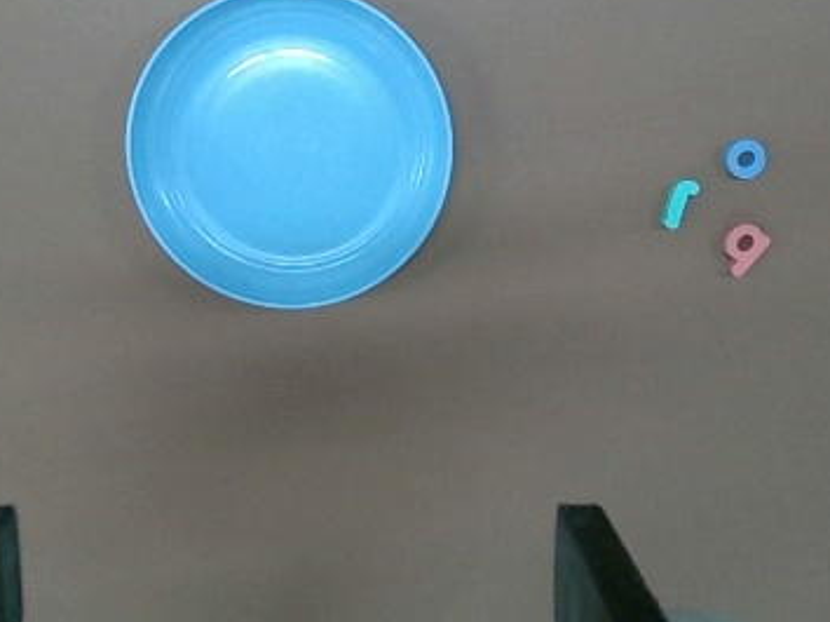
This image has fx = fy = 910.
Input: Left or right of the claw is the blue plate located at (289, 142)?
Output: Left.
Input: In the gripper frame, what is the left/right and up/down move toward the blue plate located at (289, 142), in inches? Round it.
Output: Left by 1 in / up by 2 in.
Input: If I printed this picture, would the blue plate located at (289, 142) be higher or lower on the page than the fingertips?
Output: Higher.
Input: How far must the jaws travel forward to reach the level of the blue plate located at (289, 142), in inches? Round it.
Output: About 16 in.
